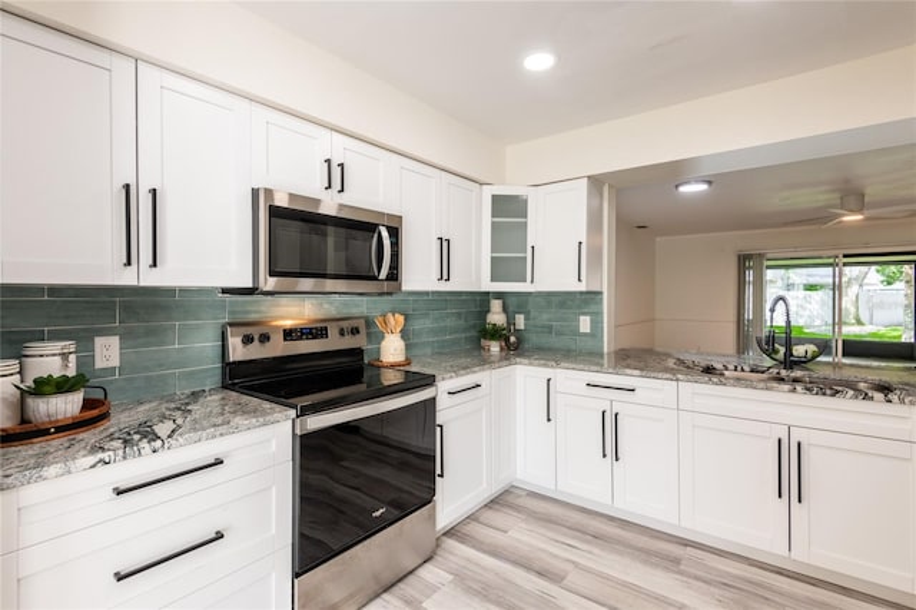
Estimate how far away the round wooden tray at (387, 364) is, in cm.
258.4
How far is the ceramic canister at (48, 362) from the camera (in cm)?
140.2
